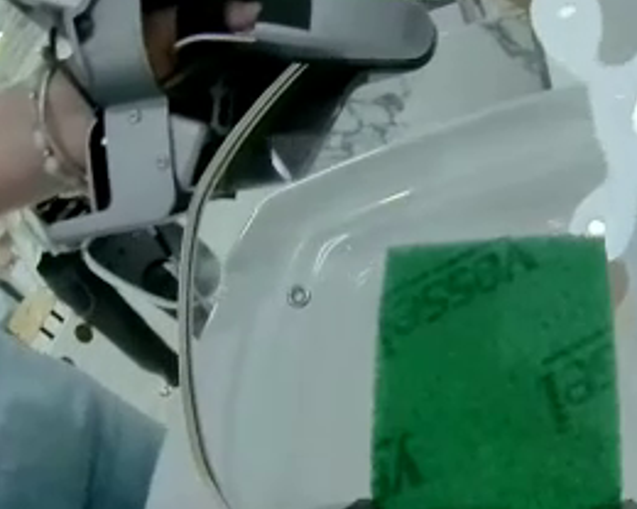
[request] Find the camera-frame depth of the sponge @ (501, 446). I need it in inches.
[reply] about 3.1 inches
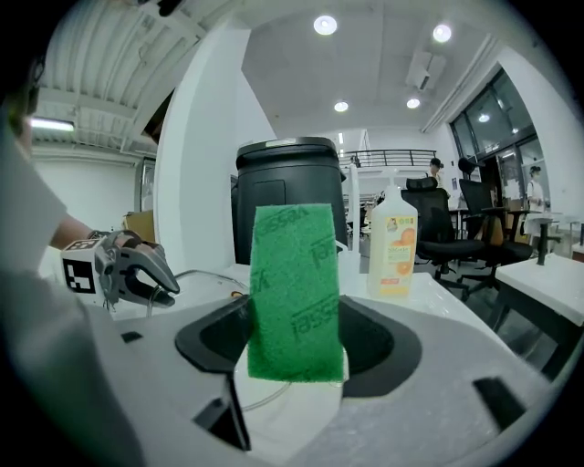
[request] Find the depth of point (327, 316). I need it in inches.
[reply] about 3.3 inches
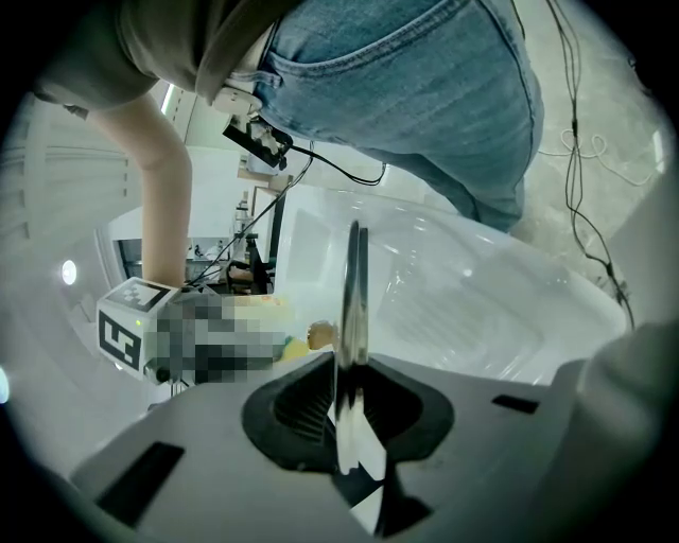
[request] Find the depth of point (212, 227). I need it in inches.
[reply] about 120.3 inches
